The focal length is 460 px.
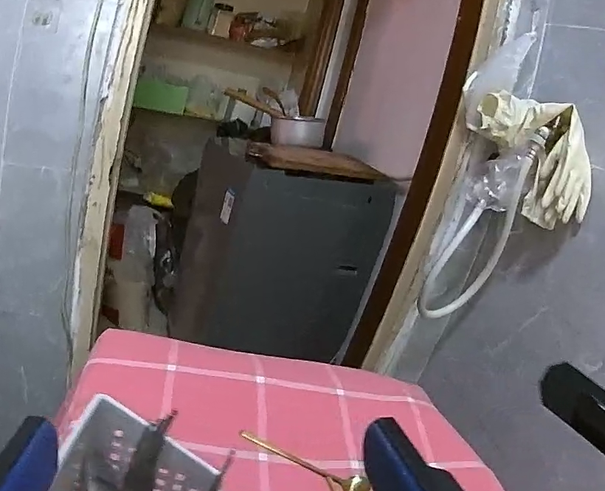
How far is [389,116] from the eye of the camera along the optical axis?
1.574 metres

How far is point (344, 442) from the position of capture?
0.469 metres

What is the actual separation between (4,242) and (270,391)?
57.2 cm

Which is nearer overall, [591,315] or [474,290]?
[591,315]

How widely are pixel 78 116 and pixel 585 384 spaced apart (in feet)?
2.521

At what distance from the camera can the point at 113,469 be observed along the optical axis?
0.663 ft

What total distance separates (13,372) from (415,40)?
1.568 meters

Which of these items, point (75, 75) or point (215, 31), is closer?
point (75, 75)

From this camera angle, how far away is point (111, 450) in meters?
0.207

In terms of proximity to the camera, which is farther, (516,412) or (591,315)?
(516,412)

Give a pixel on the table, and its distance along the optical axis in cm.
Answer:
(366, 399), 54.0 cm

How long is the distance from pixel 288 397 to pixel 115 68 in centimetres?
58.9

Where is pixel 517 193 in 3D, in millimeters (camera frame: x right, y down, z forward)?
(430, -111, 827)

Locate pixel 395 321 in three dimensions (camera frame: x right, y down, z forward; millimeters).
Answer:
(230, 181, 1091)

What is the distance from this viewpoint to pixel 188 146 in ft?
6.579

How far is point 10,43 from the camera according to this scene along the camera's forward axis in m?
0.585

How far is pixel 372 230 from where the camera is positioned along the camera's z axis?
4.648 ft

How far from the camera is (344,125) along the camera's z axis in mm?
1900
